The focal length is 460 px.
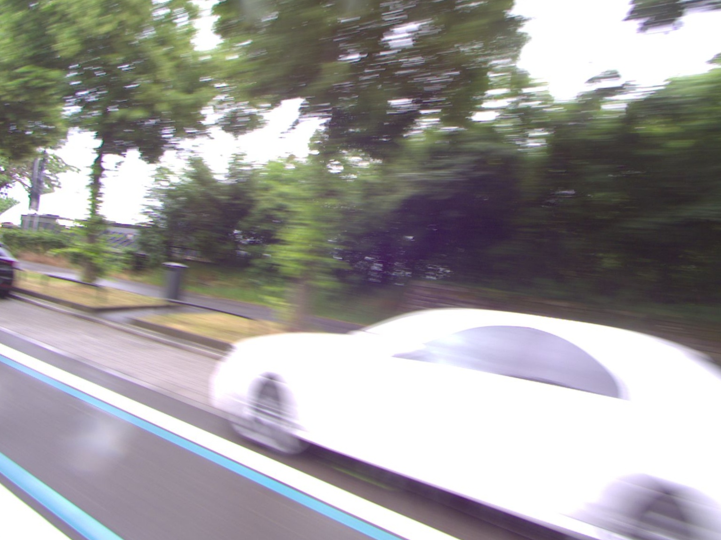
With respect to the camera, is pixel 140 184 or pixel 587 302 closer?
pixel 587 302

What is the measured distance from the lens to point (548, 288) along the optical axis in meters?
11.6

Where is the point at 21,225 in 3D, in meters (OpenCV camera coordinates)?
(-19.90, -2.52, 27.92)

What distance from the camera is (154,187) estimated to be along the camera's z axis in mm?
21118

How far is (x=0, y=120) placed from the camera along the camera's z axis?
18505 mm

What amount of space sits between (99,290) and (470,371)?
11.7m

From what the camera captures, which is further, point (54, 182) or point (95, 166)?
point (54, 182)

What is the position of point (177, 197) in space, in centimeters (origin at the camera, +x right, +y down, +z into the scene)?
(-785, -297, 2027)

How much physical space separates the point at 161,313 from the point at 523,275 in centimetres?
937

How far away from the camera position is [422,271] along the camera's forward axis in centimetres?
1607

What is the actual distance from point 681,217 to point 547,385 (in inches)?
357

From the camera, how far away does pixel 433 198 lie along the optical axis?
14850mm

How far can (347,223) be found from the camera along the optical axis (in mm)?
18001

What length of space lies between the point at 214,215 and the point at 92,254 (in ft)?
22.3

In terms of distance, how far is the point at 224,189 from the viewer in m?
18.2

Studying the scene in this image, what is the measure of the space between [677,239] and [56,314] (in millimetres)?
13874

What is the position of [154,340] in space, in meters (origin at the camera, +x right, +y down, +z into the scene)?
(-3.86, 1.29, 8.78)

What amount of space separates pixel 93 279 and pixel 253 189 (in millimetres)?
8364

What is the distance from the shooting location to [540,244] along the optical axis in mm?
14302

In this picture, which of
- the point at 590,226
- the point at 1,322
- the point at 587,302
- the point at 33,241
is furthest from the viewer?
the point at 33,241

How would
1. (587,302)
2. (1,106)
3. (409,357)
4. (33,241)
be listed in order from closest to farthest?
(409,357), (587,302), (1,106), (33,241)

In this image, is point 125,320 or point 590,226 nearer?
point 125,320

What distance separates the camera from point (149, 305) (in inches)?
464
